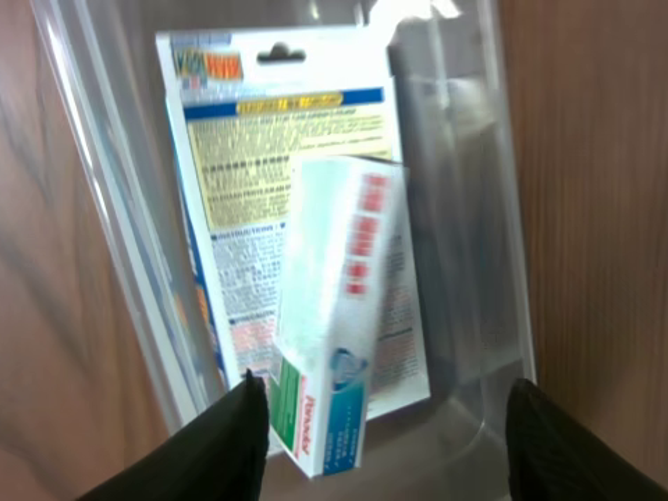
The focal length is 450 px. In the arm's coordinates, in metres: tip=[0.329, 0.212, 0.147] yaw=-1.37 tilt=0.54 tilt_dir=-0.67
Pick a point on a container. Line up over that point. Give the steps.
Container: pixel (436, 444)
Spot straight below the gripper: (271, 296)
Offset right in the image ≈ 0.108 m
Offset up in the image ≈ -0.112 m
Image right, in the arm's axes = (cos(yaw), sin(yaw)) = (cos(-1.37), sin(-1.37)) = (0.199, -0.980)
Image up, in the arm's axes = (-sin(yaw), cos(yaw)) = (0.980, 0.199)
Move = offset right · image right + offset up · image up = 0.108 · (0.199, -0.980) + (-0.112) · (0.980, 0.199) = (-0.088, -0.128) m
Goal = tip + move = (0.329, 0.212) + (-0.088, -0.128) = (0.241, 0.084) m
Length of the move = √((-0.088)² + (-0.128)²) = 0.155 m
Lined up before moving (within 0.02 m)? 0.155 ≥ 0.02, so no
